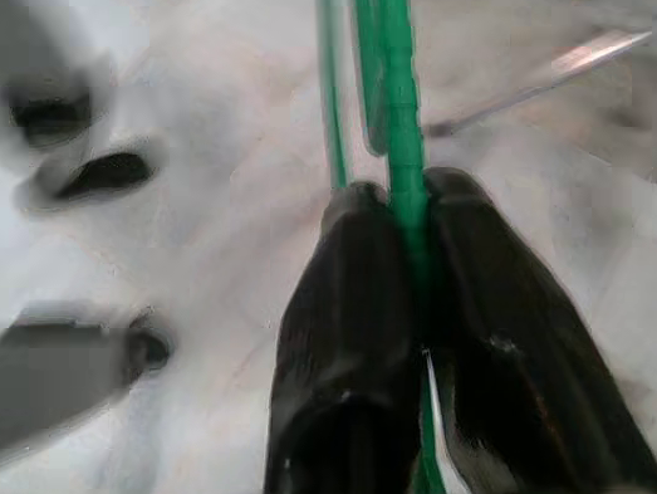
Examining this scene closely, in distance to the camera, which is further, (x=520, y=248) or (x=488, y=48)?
(x=488, y=48)

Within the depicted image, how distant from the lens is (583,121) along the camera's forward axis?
0.951 metres

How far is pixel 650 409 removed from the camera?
34.31 inches

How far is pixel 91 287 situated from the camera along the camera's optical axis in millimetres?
787

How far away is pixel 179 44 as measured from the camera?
34.99 inches

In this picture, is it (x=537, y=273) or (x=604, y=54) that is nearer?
(x=537, y=273)

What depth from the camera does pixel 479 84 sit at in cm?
93.2

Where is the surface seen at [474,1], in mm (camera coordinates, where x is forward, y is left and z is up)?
(965, -286, 480)

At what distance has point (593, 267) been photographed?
2.949 feet

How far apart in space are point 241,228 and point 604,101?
0.741 meters

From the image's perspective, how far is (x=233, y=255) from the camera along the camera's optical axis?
82.5 cm

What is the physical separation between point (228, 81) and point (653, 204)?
82.2cm

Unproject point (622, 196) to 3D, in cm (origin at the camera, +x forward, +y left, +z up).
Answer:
(93.1, -55.4, 9.4)

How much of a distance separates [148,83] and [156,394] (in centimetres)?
50.5

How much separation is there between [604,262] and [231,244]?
66.0 cm

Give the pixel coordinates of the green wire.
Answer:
(391, 52)

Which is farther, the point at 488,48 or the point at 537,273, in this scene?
the point at 488,48

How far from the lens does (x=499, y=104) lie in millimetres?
819
